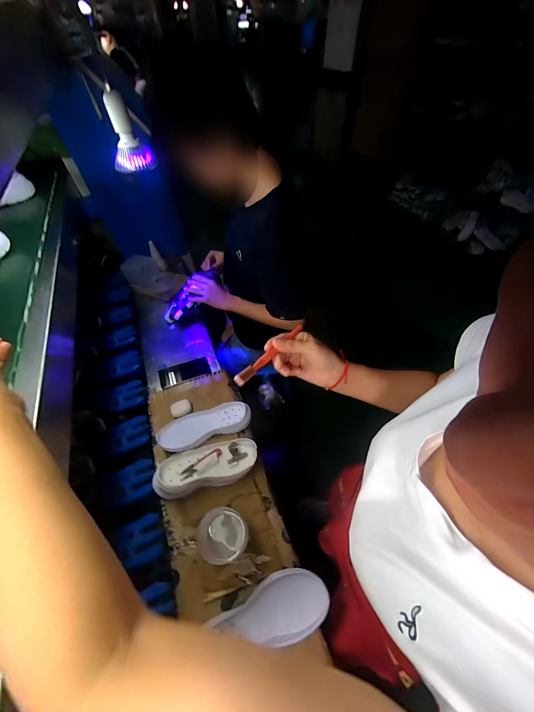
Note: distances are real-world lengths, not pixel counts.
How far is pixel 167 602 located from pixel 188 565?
0.278 feet

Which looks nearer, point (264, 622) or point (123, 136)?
point (264, 622)

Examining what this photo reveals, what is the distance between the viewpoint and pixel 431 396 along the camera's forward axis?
29.1 cm

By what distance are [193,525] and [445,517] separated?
1.814 feet

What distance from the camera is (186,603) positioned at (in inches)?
20.08

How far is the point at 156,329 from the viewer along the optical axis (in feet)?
3.311

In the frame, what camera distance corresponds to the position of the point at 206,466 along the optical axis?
60.1cm

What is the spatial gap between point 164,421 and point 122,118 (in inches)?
28.09

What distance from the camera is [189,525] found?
58.0 centimetres

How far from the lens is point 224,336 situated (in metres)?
1.147

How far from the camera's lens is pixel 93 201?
111.0 centimetres

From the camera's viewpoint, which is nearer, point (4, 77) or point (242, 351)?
point (4, 77)

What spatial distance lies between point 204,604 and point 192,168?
1080mm

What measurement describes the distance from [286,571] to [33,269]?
84.8 cm

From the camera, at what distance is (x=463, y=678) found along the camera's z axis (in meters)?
0.138

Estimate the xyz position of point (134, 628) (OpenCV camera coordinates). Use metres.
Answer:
(-0.087, 0.179, 0.169)

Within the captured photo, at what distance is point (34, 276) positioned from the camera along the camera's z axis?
57.0cm

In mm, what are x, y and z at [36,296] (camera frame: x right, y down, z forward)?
(-464, -120, 519)

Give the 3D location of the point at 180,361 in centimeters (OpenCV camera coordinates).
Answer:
(-29.5, 1.9, 87.7)

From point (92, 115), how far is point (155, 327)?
749 millimetres

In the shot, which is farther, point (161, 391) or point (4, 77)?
point (161, 391)

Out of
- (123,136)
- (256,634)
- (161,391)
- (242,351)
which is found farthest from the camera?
(242,351)

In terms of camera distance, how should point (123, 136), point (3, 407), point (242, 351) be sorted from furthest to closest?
1. point (242, 351)
2. point (123, 136)
3. point (3, 407)
